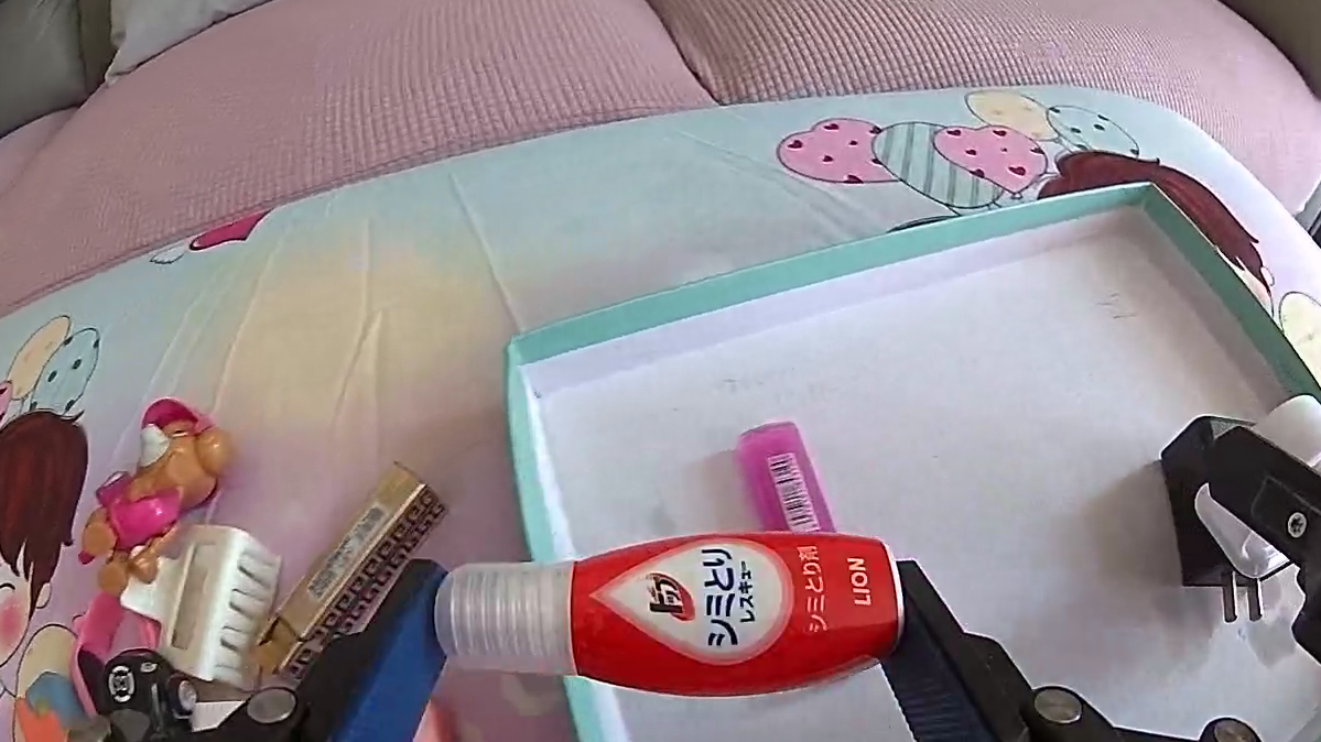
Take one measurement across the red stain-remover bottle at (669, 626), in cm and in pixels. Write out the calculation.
Physical span ≈ 2.5 cm
Opposite edges: (669, 539), (669, 693)
Apparent span = 693 - 539 = 154 px
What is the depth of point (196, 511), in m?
0.216
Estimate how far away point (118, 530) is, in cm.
17.0
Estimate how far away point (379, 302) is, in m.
0.272
